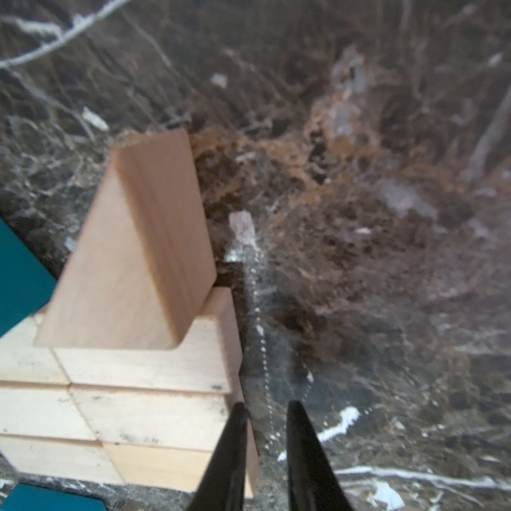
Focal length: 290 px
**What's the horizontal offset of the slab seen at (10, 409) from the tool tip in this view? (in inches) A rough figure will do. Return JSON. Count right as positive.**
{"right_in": -4}

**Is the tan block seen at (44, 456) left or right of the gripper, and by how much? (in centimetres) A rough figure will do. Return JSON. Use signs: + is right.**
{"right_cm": -10}

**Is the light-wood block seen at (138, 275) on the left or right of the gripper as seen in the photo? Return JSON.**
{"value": "left"}

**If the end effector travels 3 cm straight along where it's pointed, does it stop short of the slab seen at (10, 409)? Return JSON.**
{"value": false}

